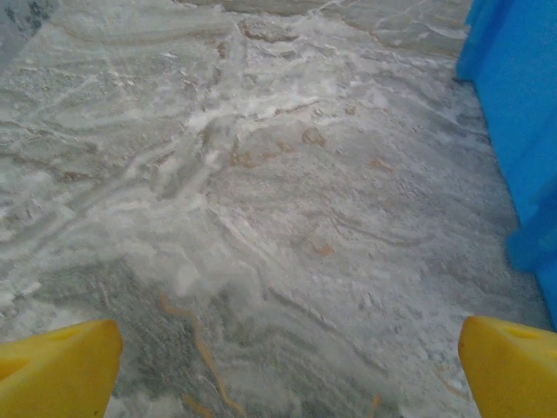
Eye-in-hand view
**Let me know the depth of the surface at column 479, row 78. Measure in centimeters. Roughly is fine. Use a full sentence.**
The surface at column 479, row 78 lies at roughly 22 centimeters from the camera.

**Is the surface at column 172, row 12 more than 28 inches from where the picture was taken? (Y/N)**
N

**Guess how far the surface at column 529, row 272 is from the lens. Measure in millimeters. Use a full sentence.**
The surface at column 529, row 272 is at a depth of 151 millimeters.

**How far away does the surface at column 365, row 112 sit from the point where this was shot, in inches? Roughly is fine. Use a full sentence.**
The depth of the surface at column 365, row 112 is 9 inches.

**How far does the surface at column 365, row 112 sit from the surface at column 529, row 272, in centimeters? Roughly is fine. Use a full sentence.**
The 3D distance between the surface at column 529, row 272 and the surface at column 365, row 112 comes to 12 centimeters.

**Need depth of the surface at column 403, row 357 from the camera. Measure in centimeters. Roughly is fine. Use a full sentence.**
Relative to the camera, the surface at column 403, row 357 sits at a depth of 14 centimeters.

